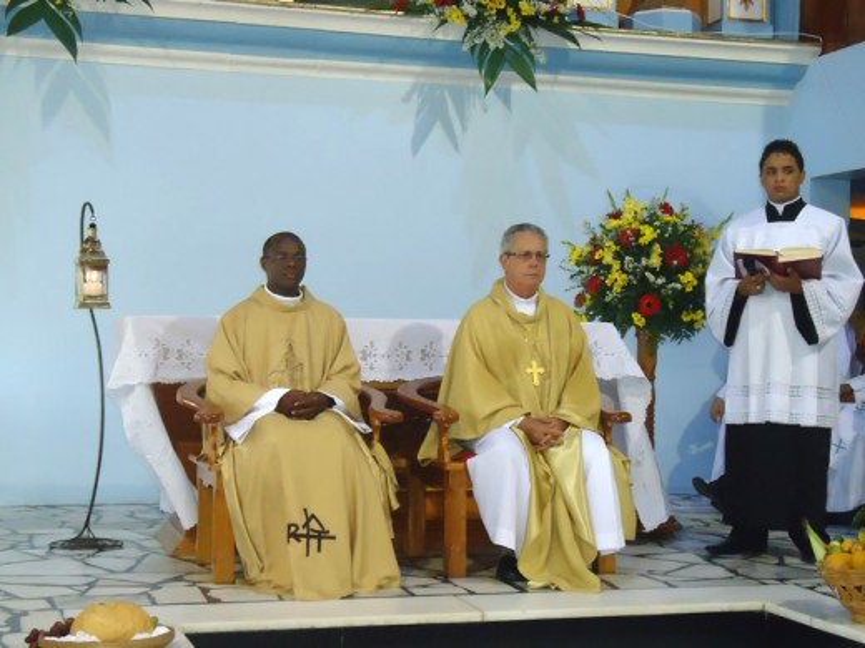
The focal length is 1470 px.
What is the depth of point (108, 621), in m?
4.863
